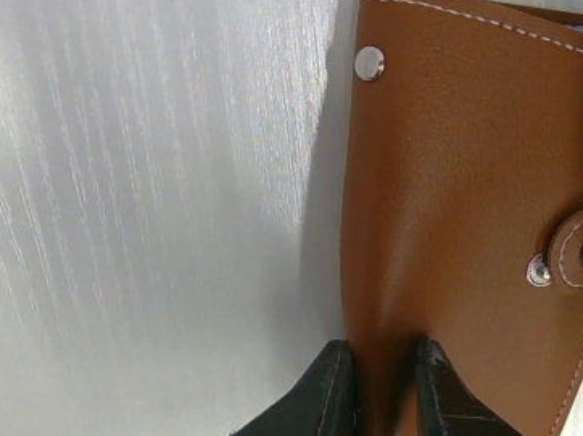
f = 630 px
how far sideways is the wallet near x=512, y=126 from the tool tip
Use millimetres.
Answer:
27 mm right
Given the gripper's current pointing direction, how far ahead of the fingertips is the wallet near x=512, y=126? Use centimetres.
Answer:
2.8 cm
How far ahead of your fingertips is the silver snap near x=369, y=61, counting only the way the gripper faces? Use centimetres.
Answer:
2.9 cm
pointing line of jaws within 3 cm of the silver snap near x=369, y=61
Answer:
nope
